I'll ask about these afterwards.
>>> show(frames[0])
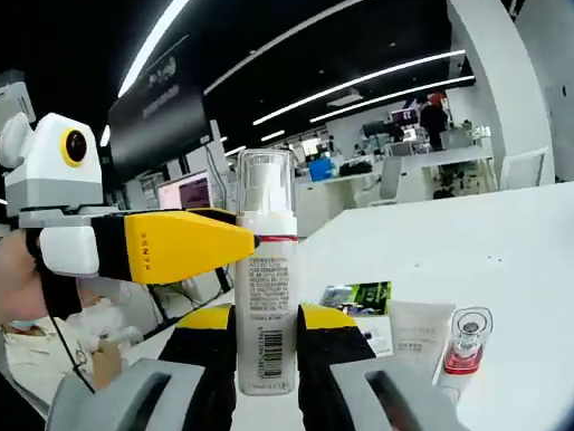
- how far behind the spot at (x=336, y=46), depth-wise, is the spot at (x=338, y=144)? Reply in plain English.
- Just about 2.51 metres.
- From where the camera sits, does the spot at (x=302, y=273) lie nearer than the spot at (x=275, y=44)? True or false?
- True.
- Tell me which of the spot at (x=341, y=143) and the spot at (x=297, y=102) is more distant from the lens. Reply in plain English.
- The farther one is the spot at (x=341, y=143).
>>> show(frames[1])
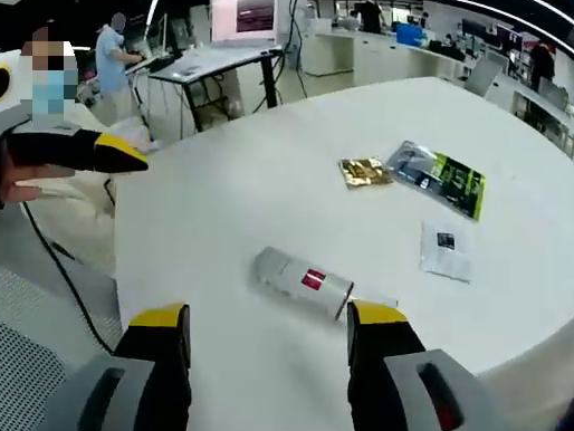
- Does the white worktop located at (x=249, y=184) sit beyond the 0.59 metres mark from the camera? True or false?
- False.
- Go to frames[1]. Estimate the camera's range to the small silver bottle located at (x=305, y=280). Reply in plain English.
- That's 0.18 metres.
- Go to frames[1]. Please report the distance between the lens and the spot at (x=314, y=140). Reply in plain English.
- 0.38 metres from the camera.
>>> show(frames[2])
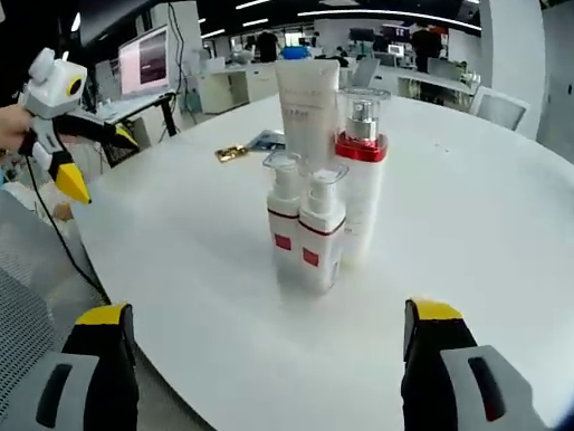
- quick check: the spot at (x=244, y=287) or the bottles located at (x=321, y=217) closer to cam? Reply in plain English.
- I'd say the bottles located at (x=321, y=217).
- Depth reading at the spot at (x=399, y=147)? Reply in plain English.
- Estimated at 0.45 metres.
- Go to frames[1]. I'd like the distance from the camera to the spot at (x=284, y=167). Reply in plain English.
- About 0.33 metres.
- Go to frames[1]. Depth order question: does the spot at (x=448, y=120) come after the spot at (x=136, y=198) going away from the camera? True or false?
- True.
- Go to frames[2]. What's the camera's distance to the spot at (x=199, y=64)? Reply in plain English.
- It's roughly 3.16 metres from the lens.
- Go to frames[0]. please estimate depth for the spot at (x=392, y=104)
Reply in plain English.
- The depth is 4.79 metres.
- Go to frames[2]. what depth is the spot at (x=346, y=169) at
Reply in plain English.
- It's about 0.15 metres away.
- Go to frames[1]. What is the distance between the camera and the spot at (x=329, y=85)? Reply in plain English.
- Somewhere near 2.87 metres.
